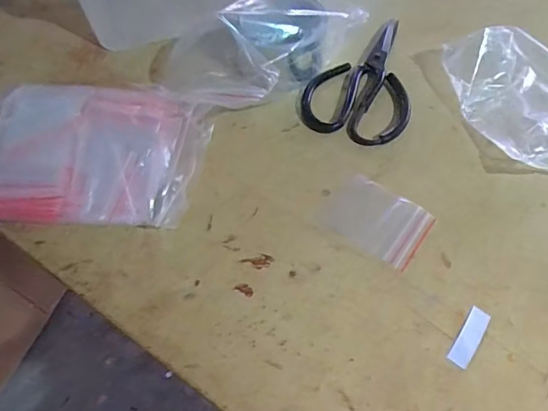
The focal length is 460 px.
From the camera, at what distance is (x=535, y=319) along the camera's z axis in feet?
1.091

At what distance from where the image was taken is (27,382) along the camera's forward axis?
3.451 ft

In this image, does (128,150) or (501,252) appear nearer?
(501,252)

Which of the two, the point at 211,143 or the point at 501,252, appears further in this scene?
the point at 211,143

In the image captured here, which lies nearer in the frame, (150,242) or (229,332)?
(229,332)

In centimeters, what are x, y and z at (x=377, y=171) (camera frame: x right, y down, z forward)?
(9.5, -3.0, 41.4)

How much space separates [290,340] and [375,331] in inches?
2.49

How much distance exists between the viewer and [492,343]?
323 millimetres

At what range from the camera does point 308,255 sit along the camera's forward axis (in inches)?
14.75

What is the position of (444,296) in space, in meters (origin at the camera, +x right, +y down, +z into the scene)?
(0.133, 0.071, 0.346)

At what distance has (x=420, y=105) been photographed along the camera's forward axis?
17.61 inches

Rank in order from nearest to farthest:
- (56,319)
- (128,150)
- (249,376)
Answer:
(249,376)
(128,150)
(56,319)

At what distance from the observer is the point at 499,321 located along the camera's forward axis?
332 millimetres

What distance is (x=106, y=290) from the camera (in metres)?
0.366

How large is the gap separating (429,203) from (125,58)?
0.339m

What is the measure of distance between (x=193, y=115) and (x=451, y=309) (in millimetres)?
264

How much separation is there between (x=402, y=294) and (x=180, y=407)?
0.834 metres

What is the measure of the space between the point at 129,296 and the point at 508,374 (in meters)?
0.283

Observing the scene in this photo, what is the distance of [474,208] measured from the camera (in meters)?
0.387

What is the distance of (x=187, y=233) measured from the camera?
1.284ft

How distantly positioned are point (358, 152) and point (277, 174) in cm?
7.8

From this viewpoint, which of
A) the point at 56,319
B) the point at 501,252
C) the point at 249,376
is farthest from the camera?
the point at 56,319

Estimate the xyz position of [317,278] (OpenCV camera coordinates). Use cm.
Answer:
(3.6, 5.8, 36.3)
